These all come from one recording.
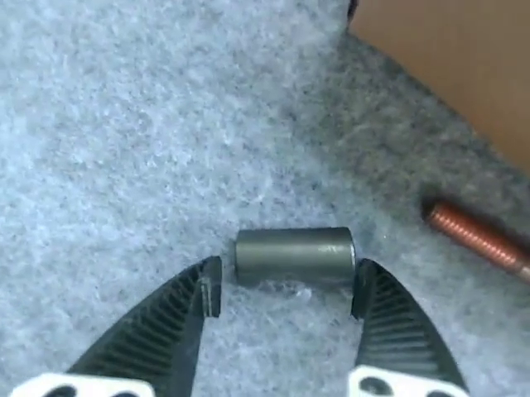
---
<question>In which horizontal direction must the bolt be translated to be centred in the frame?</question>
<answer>left</answer>
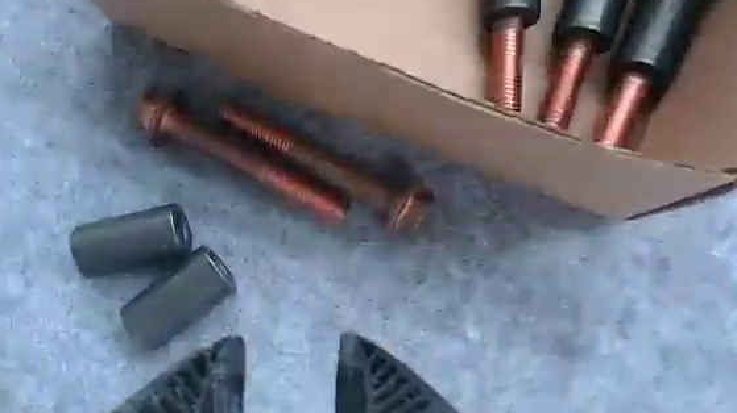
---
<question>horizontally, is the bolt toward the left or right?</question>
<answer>left</answer>
